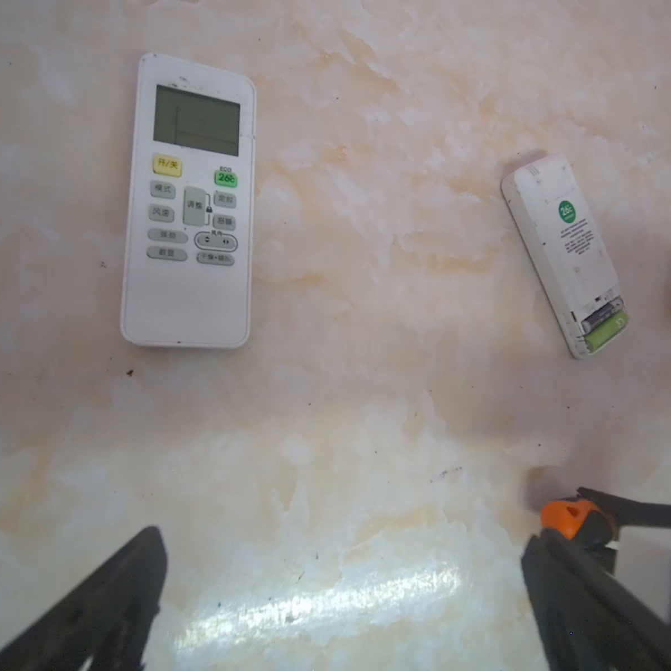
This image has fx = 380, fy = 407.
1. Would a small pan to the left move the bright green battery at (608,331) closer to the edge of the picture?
yes
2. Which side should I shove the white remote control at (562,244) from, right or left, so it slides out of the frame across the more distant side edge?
right
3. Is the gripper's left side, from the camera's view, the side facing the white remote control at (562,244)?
no
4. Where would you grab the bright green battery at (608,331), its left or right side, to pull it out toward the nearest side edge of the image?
right
